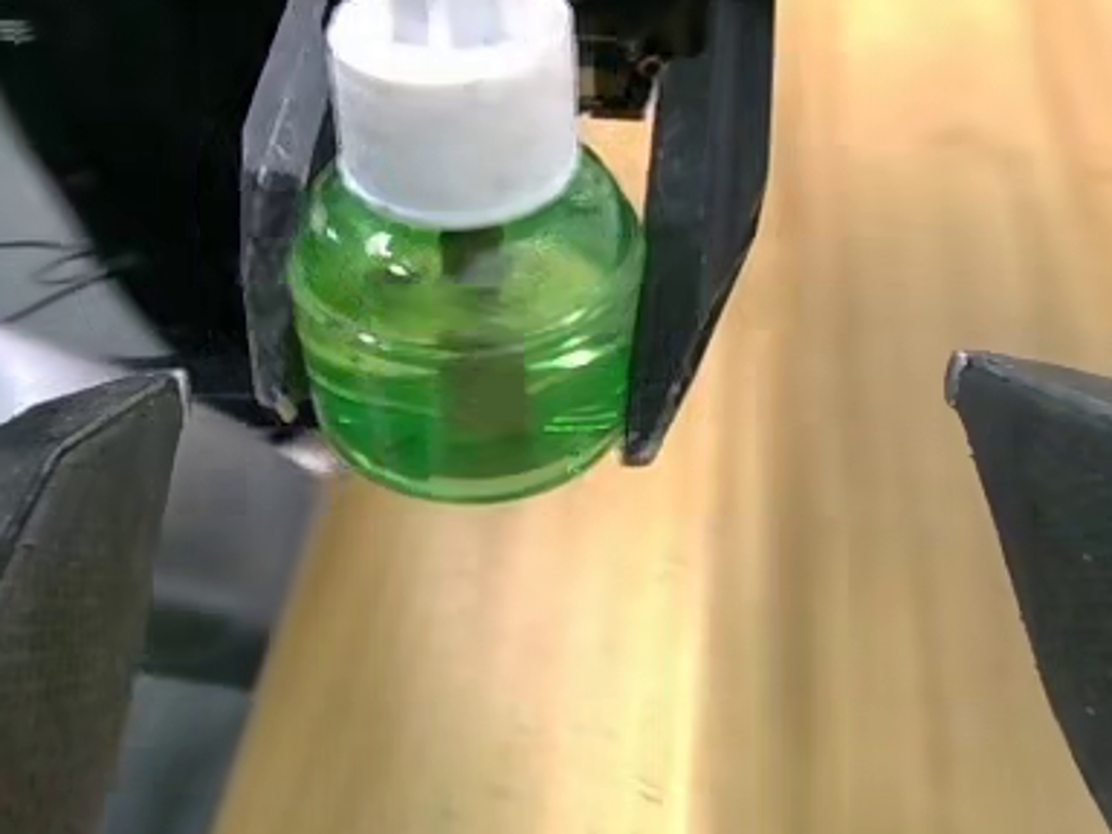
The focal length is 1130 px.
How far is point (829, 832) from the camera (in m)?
0.213
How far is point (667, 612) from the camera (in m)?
0.247
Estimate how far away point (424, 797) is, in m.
0.234
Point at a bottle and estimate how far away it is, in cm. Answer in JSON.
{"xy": [467, 256], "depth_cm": 11.8}
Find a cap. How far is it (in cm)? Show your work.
Location: (456, 24)
Opposite edges: (336, 13), (568, 6)
Span in the image = sqrt((568 - 336)**2 + (13 - 6)**2) = 232 px
Physical span ~ 2.3 cm
Depth = focal length * physical span / span in the image = 1130 * 2.3 / 232 = 11.2 cm
